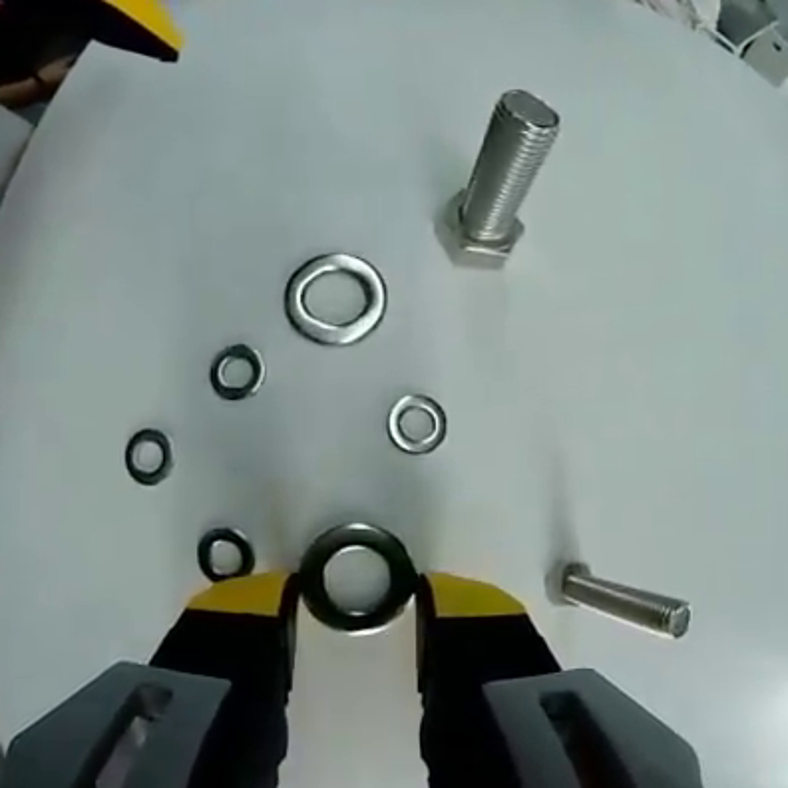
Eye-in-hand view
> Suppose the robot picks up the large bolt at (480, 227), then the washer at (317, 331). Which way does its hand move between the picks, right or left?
left
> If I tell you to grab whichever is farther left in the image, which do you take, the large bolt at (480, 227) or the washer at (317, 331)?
the washer
